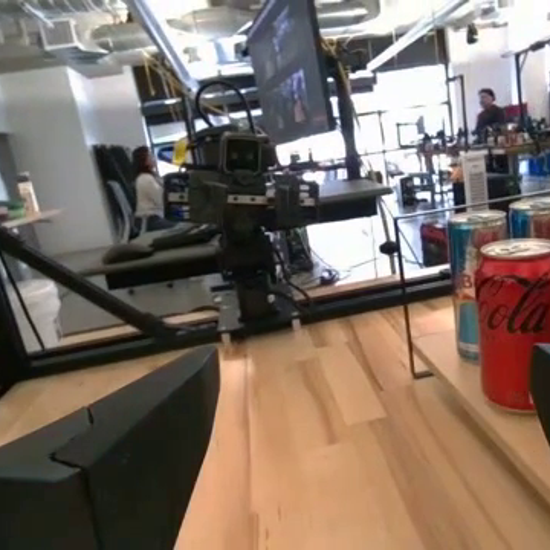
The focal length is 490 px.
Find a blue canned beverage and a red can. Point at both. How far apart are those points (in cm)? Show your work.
Blue canned beverage: at (475, 228), depth ~ 43.0 cm
Red can: at (523, 272), depth ~ 33.6 cm
Difference across the image ~ 4.0 cm
Depth difference = 43.0 - 33.6 = 9.4 cm
Total distance = sqrt(difference across the image**2 + depth difference**2) = sqrt(4.0**2 + 9.4**2) = 10.2 cm
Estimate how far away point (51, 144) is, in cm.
461.4
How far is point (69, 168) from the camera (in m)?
4.671
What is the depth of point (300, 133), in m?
1.301
